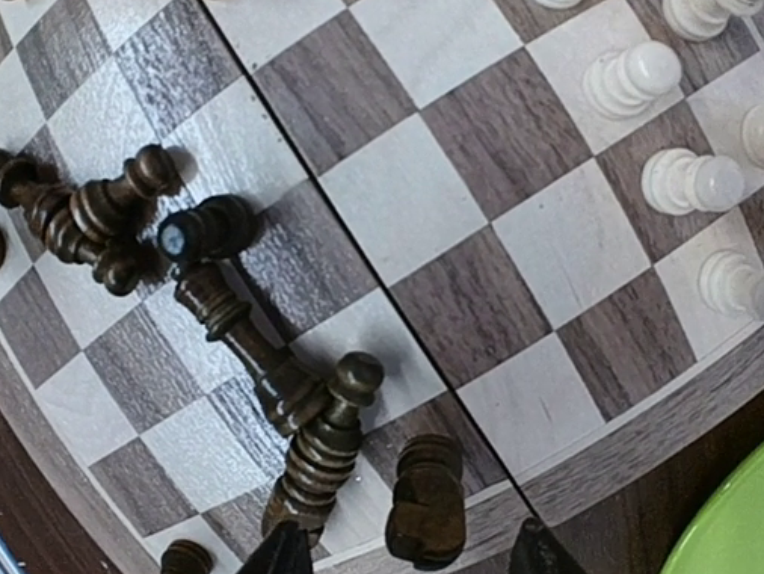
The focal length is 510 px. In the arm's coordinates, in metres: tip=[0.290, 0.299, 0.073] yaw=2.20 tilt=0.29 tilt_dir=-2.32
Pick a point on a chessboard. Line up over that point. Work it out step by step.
Chessboard: at (408, 206)
Going straight down, the gripper lands at: (408, 542)
Error right in the image ≈ 0.000 m
Error up in the image ≈ 0.066 m
Image right, in the arm's axes = (cos(yaw), sin(yaw)) = (cos(2.20), sin(2.20)) = (-0.589, 0.808)
Image up, in the arm's axes = (-sin(yaw), cos(yaw)) = (-0.808, -0.589)
Move = error right · image right + error up · image up = 0.000 · (-0.589, 0.808) + 0.066 · (-0.808, -0.589) = (-0.053, -0.039) m
New position = tip + move = (0.290, 0.299) + (-0.053, -0.039) = (0.237, 0.260) m
Length of the move = √((-0.053)² + (-0.039)²) = 0.066 m
Lined up before the move (within 0.02 m)? 0.066 ≥ 0.02, so no
